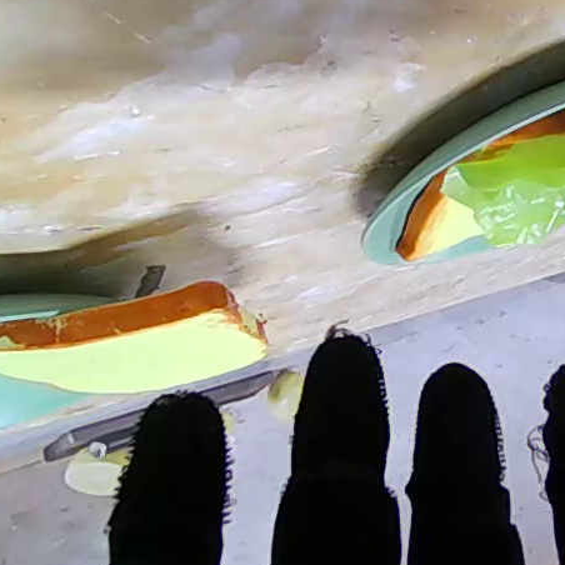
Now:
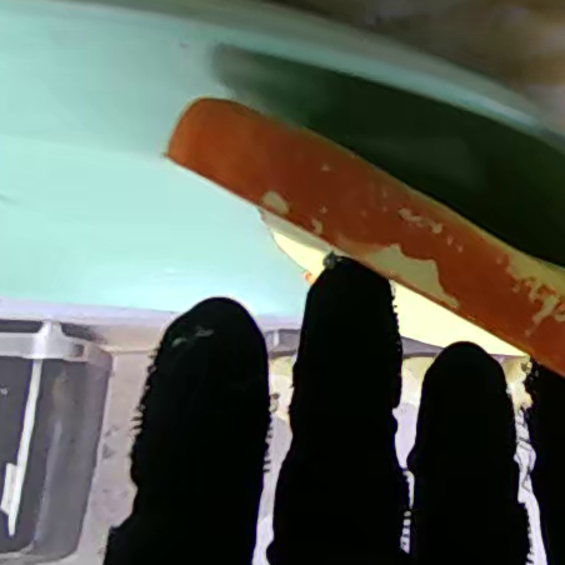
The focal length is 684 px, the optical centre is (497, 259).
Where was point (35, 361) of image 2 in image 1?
out of view
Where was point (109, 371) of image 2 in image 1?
out of view
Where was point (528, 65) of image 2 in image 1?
[66, 263]
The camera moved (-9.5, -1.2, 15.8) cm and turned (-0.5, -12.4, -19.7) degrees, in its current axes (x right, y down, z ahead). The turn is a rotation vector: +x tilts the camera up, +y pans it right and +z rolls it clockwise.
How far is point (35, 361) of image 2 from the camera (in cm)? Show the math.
Same point in image 1: out of view, so can't triangulate
Depth by eye ≈ 33.0 cm
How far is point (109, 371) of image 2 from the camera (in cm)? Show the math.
Same point in image 1: out of view, so can't triangulate
Depth by eye ≈ 34.8 cm
